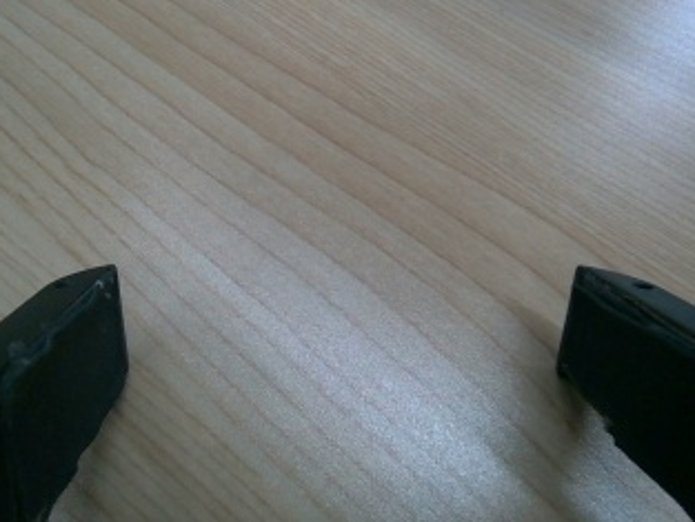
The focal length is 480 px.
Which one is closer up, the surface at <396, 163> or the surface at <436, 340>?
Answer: The surface at <436, 340>.
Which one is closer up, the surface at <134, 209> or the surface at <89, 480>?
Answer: The surface at <89, 480>.
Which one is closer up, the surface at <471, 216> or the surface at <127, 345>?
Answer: The surface at <127, 345>.
